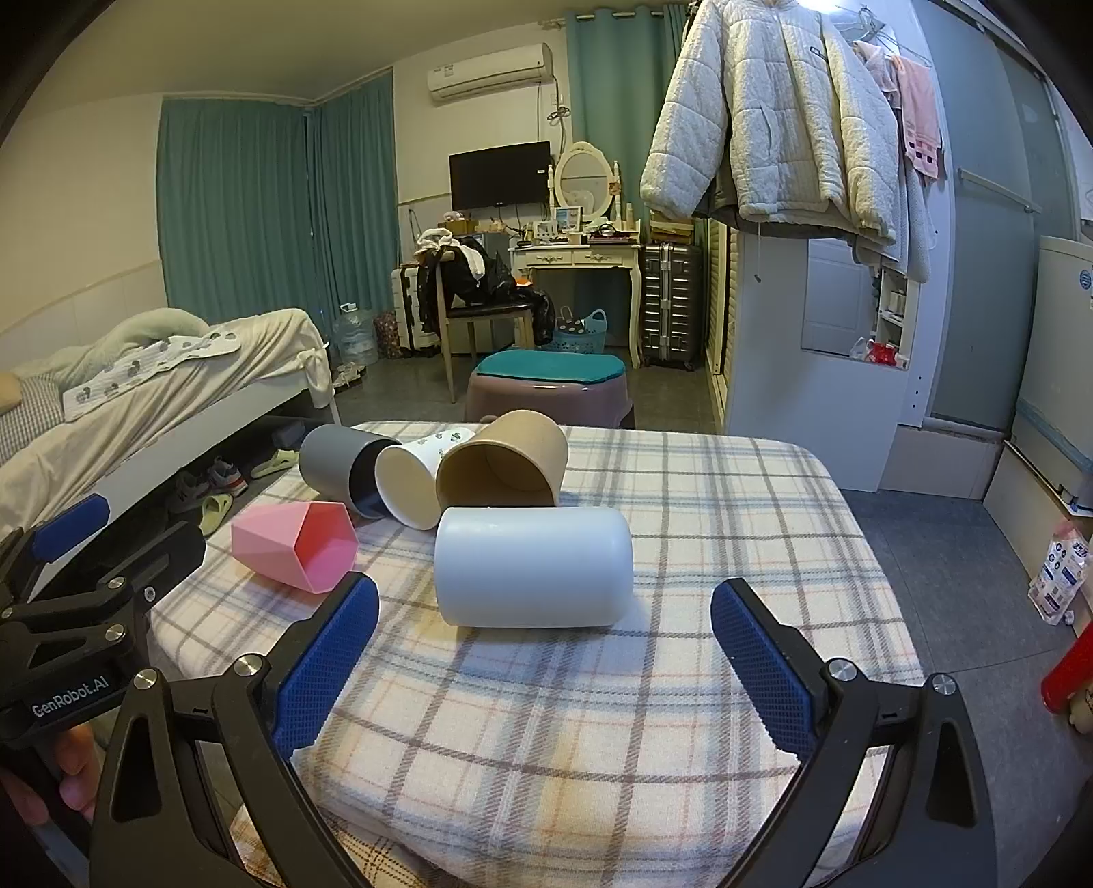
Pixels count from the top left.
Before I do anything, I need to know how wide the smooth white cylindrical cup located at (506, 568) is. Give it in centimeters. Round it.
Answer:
~6 cm
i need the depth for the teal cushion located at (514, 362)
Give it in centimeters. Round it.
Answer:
~89 cm
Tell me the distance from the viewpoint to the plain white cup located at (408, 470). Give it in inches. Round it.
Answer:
~12 in
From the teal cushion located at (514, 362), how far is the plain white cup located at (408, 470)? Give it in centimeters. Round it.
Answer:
~62 cm
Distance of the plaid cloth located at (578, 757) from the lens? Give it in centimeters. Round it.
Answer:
~16 cm
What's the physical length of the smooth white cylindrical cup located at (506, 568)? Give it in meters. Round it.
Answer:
~0.10 m
